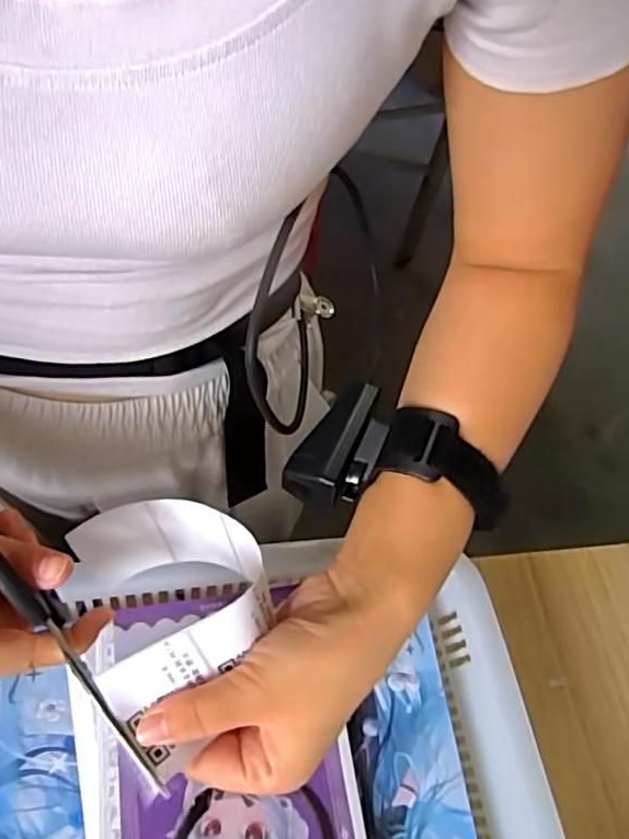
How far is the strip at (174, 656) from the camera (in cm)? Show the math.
Opposite edges: (165, 499), (165, 785)
Real span: about 13.2 cm
Span in pixels = 785 - 499 = 286 px
Focal length: about 630 px
Distance from the camera = focal length * real span / span in pixels = 630 * 13.2 / 286 = 29.1 cm
